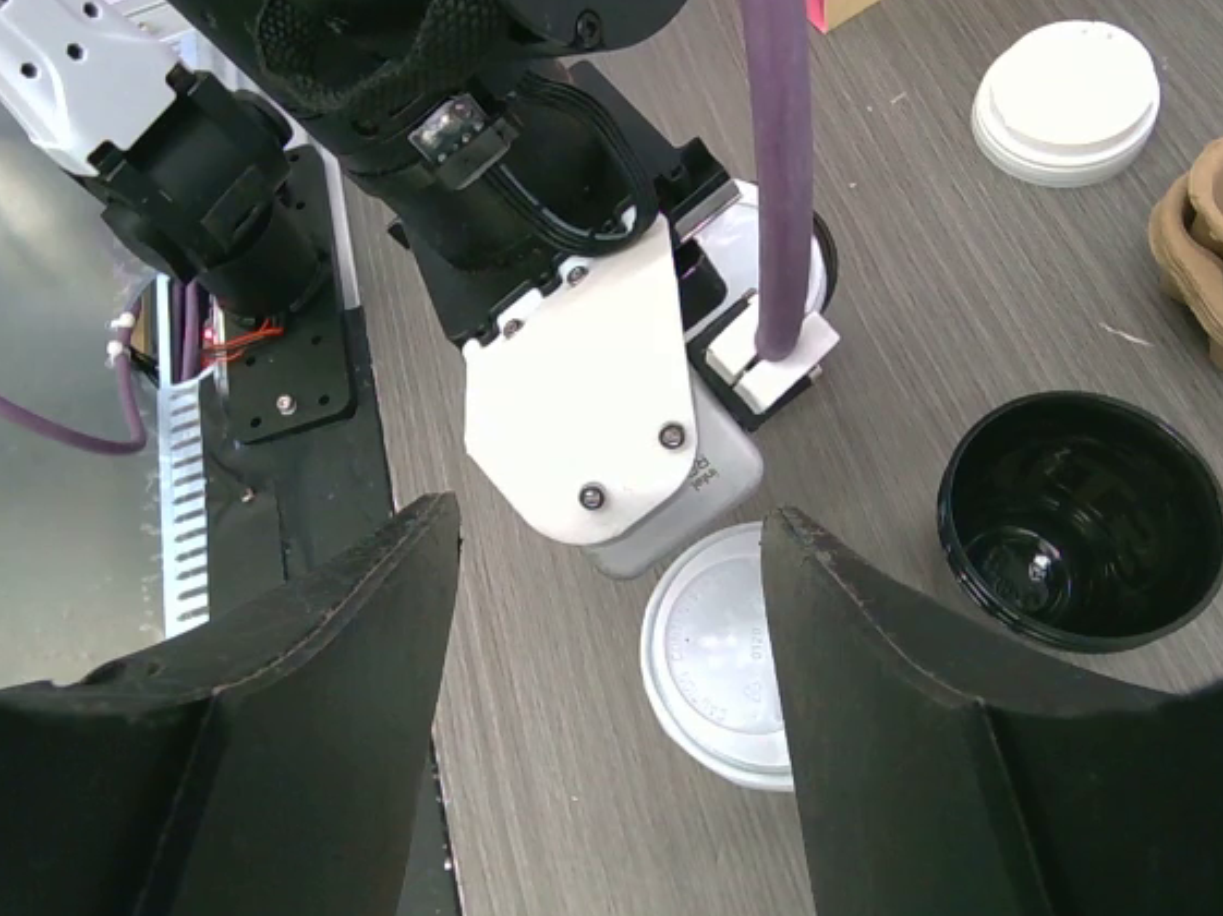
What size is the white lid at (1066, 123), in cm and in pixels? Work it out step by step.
Actual size ≈ 9.0 cm
Opposite edges: (1066, 22), (1066, 186)
Apparent size = 186 - 22 = 164 px
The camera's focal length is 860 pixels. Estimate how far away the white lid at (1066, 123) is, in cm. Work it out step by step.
Distance from the camera = focal length × actual size / apparent size = 860 × 9.0 / 164 = 47.2 cm
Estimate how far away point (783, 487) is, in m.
0.411
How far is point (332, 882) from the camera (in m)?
0.087
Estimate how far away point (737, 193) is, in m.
0.208
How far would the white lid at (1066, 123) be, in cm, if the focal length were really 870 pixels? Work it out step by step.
Distance from the camera = focal length × actual size / apparent size = 870 × 9.0 / 164 = 47.7 cm
